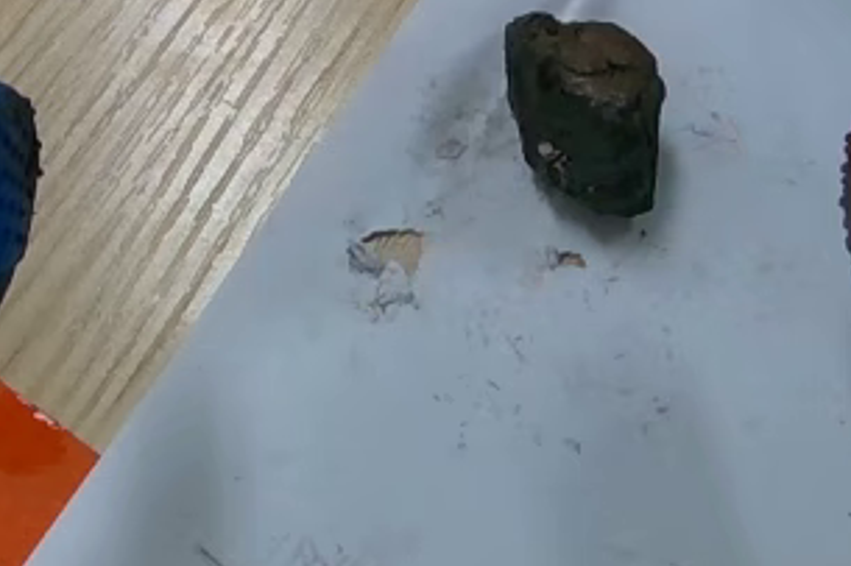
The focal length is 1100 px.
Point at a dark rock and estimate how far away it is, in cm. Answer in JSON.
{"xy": [590, 112], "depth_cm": 13.4}
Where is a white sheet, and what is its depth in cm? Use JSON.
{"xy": [696, 556], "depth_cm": 12.9}
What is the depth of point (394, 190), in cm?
15.4
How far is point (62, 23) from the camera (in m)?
0.17
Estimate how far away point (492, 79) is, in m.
0.16
